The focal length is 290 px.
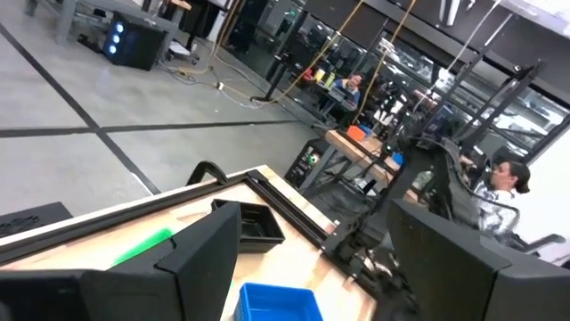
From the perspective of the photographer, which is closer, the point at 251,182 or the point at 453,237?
the point at 453,237

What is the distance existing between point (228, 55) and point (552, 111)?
504.5 centimetres

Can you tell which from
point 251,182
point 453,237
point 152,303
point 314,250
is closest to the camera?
point 152,303

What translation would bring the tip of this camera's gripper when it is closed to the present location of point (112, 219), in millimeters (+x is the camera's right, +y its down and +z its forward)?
(-327, 83, 409)

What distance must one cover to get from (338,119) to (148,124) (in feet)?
10.992

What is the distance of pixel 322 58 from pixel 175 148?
315.6cm

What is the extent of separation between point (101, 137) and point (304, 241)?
73.14 inches

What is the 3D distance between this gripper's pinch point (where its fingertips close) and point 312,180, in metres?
2.314

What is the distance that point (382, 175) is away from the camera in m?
2.032

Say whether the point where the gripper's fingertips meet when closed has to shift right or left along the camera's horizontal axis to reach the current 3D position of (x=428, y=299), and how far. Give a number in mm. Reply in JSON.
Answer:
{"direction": "right", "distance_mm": 30}

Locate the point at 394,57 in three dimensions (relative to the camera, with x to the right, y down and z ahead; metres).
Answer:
(1.608, -1.603, 4.341)

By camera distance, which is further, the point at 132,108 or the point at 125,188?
the point at 132,108

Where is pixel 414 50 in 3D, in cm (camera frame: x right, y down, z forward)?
(187.2, -167.0, 422.9)

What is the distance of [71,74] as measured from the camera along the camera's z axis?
2455mm

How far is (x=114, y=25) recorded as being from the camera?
9.600ft

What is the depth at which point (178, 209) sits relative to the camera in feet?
2.146

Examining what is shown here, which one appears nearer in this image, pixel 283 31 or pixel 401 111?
pixel 401 111

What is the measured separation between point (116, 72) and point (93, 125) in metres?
1.132

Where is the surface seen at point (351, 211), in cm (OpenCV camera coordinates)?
(65.1, 49.2, 295.3)

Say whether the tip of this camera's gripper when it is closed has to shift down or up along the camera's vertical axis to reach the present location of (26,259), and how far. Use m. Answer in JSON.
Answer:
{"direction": "down", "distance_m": 0.117}

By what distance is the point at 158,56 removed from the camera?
3.514m

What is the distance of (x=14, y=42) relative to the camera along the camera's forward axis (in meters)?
2.365

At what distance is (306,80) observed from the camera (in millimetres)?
4846

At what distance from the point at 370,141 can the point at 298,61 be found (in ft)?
8.645

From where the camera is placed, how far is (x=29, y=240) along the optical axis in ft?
1.368

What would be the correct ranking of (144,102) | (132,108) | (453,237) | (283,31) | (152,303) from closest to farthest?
(152,303) → (453,237) → (132,108) → (144,102) → (283,31)

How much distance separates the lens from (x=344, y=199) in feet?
10.231
